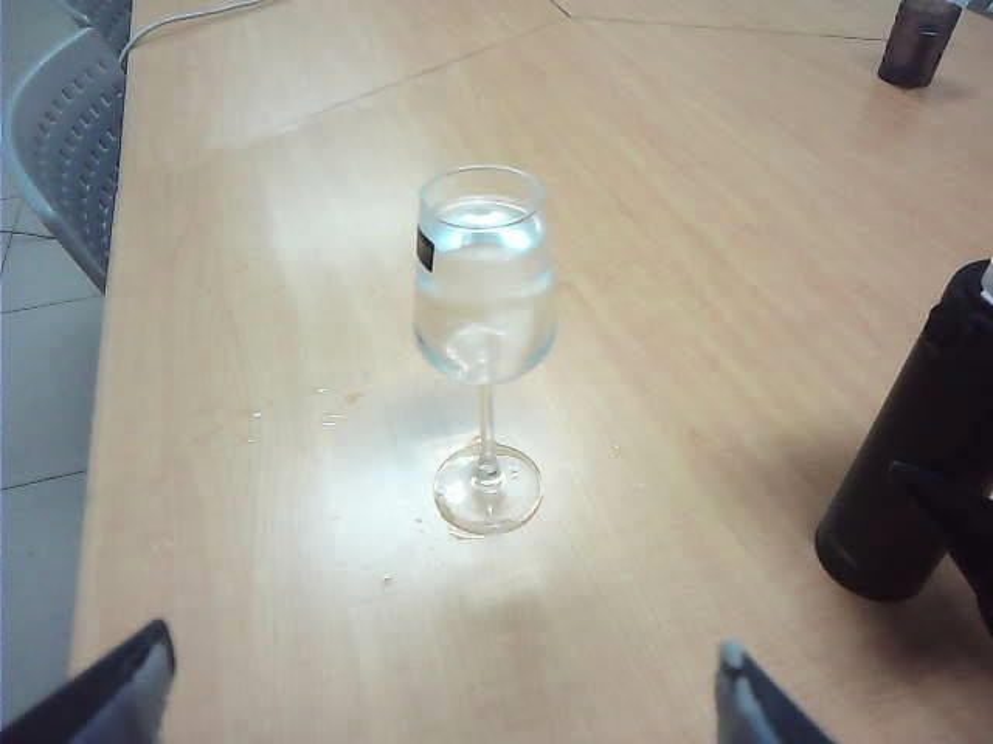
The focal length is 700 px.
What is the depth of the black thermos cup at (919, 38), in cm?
90.0
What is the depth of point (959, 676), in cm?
38.4
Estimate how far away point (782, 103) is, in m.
0.932
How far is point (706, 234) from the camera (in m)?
0.703
